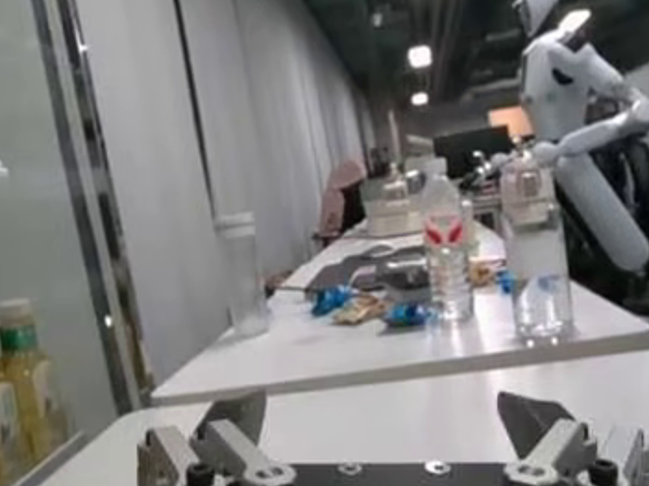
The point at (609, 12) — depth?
approximately 225.8 inches
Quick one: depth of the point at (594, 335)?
approximately 25.5 inches
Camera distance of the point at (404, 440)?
approximately 19.0 inches
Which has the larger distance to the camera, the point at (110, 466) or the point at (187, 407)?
the point at (187, 407)
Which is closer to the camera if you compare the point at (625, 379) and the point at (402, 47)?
the point at (625, 379)
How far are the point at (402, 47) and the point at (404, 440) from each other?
approximately 240.1 inches
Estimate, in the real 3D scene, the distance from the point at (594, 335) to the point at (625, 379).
approximately 5.4 inches
